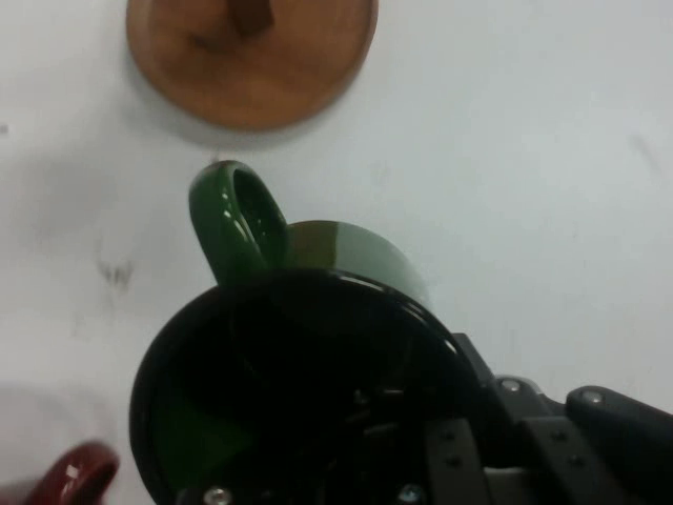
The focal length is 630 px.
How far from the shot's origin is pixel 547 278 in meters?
0.340

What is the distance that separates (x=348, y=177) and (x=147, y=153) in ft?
0.390

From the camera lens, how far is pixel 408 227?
352mm

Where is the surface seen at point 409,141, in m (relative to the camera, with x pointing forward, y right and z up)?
(0.364, 0.041, 0.063)

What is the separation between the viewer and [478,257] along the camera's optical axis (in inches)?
13.59

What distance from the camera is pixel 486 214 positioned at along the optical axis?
1.150 feet

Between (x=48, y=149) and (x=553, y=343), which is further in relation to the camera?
(x=48, y=149)

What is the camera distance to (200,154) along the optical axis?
371mm

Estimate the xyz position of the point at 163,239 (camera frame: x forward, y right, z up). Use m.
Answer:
(0.360, -0.098, 0.007)

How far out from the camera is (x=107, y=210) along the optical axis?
36.7cm

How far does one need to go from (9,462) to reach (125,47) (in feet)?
0.807

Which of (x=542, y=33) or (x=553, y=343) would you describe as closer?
(x=553, y=343)

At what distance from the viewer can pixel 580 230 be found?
344 mm

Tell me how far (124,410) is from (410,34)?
10.62 inches

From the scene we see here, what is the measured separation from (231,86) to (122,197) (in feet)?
0.295

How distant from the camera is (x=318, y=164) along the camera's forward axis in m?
0.365
